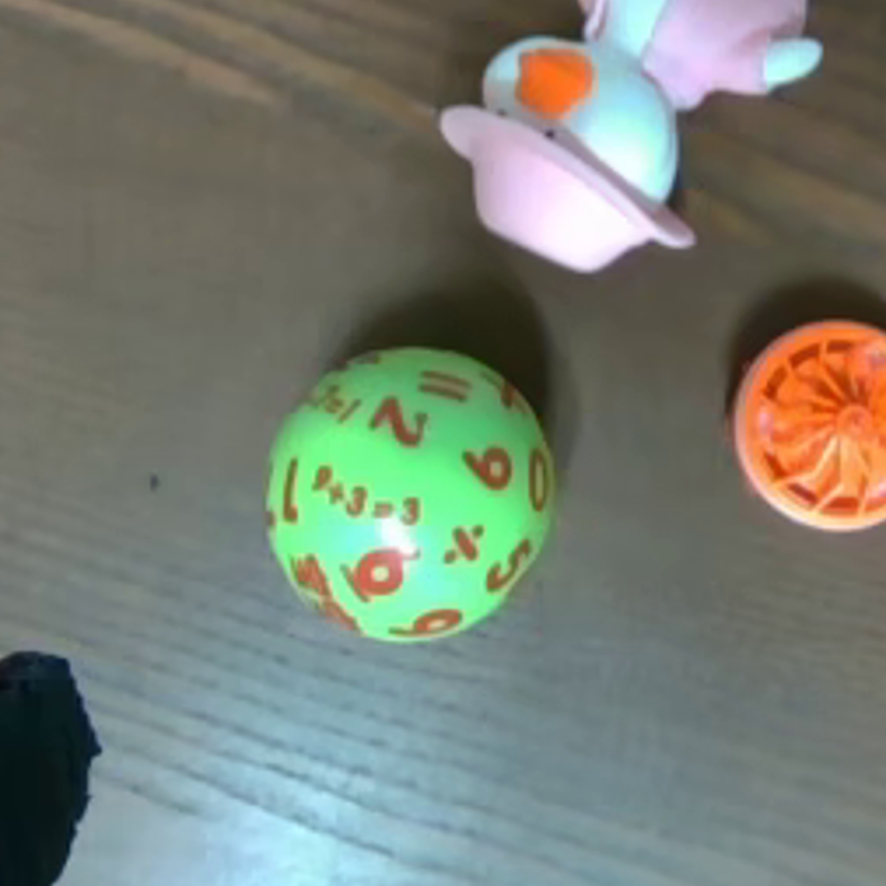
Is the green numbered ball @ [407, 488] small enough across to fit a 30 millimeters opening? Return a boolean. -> False
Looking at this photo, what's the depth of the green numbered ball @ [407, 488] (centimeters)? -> The depth of the green numbered ball @ [407, 488] is 23.1 centimeters.
